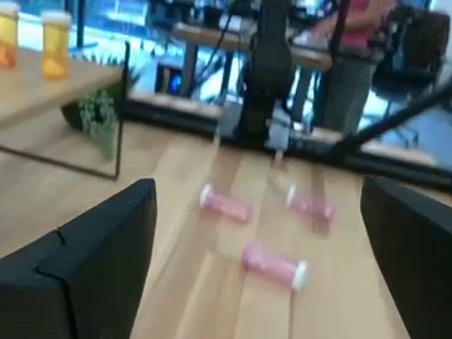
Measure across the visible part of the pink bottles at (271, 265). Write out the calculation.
Physical size ≈ 6.6 cm
Opposite edges: (242, 253), (306, 279)
Size in the image = √((306 - 242)² + (279 - 253)²) = 69 px
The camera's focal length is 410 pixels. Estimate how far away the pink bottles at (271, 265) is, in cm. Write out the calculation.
Distance = focal length × physical size / size in the image = 410 × 6.6 / 69 = 39.2 cm
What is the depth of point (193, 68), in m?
2.099
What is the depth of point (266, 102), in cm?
67.8
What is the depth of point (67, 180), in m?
0.504
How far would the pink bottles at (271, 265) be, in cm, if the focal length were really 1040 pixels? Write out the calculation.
Distance = focal length × physical size / size in the image = 1040 × 6.6 / 69 = 99.5 cm
